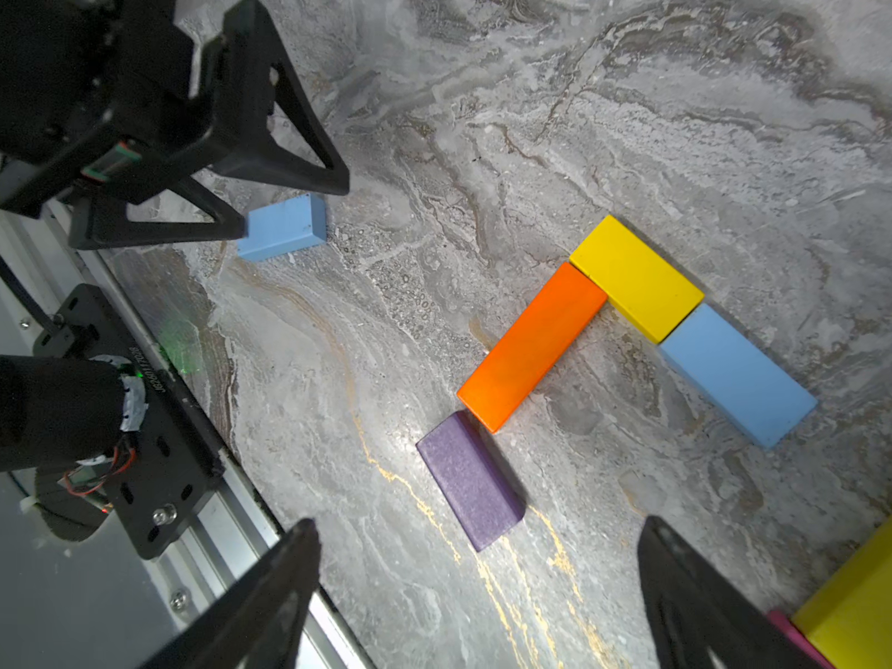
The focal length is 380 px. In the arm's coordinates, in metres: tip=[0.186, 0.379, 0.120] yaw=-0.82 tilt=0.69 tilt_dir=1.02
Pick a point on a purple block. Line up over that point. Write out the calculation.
Purple block: pixel (489, 509)
Where the gripper would land: (529, 470)
Gap right in the image: about -0.019 m
Gap up in the image: about -0.017 m
Image right, in the arm's axes = (cos(yaw), sin(yaw)) = (cos(-0.82), sin(-0.82)) = (0.682, -0.731)
Image up, in the arm's axes = (-sin(yaw), cos(yaw)) = (0.731, 0.682)
Move = gap right * image right + gap up * image up = -0.019 * (0.682, -0.731) + (-0.017) * (0.731, 0.682) = (-0.025, 0.002) m
Goal = tip + move = (0.186, 0.379) + (-0.025, 0.002) = (0.161, 0.381) m
Distance to move = sqrt((-0.025)^2 + 0.002^2) = 0.025 m
Lined up to begin with (within 0.02 m)? 0.025 >= 0.02, so no
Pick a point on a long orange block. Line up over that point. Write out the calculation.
Long orange block: pixel (571, 298)
Where the gripper would land: (529, 470)
Gap right in the image: about 0.026 m
Gap up in the image: about 0.084 m
Image right, in the arm's axes = (cos(yaw), sin(yaw)) = (cos(-0.82), sin(-0.82)) = (0.682, -0.731)
Image up, in the arm's axes = (-sin(yaw), cos(yaw)) = (0.731, 0.682)
Move = gap right * image right + gap up * image up = 0.026 * (0.682, -0.731) + 0.084 * (0.731, 0.682) = (0.079, 0.038) m
Goal = tip + move = (0.186, 0.379) + (0.079, 0.038) = (0.265, 0.417) m
Distance to move = sqrt(0.079^2 + 0.038^2) = 0.088 m
Lined up to begin with (within 0.02 m)? 0.088 >= 0.02, so no
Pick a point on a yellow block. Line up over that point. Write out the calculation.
Yellow block: pixel (649, 291)
Where the gripper would land: (529, 470)
Gap right in the image: about 0.064 m
Gap up in the image: about 0.084 m
Image right, in the arm's axes = (cos(yaw), sin(yaw)) = (cos(-0.82), sin(-0.82)) = (0.682, -0.731)
Image up, in the arm's axes = (-sin(yaw), cos(yaw)) = (0.731, 0.682)
Move = gap right * image right + gap up * image up = 0.064 * (0.682, -0.731) + 0.084 * (0.731, 0.682) = (0.105, 0.011) m
Goal = tip + move = (0.186, 0.379) + (0.105, 0.011) = (0.291, 0.390) m
Distance to move = sqrt(0.105^2 + 0.011^2) = 0.106 m
Lined up to begin with (within 0.02 m)? 0.106 >= 0.02, so no
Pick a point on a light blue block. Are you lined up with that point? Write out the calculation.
Light blue block: pixel (708, 352)
Where the gripper would land: (529, 470)
Gap right in the image: about 0.087 m
Gap up in the image: about 0.055 m
Image right, in the arm's axes = (cos(yaw), sin(yaw)) = (cos(-0.82), sin(-0.82)) = (0.682, -0.731)
Image up, in the arm's axes = (-sin(yaw), cos(yaw)) = (0.731, 0.682)
Move = gap right * image right + gap up * image up = 0.087 * (0.682, -0.731) + 0.055 * (0.731, 0.682) = (0.100, -0.026) m
Goal = tip + move = (0.186, 0.379) + (0.100, -0.026) = (0.286, 0.353) m
Distance to move = sqrt(0.100^2 + (-0.026)^2) = 0.103 m
Lined up (within 0.02 m)? 0.103 >= 0.02, so no
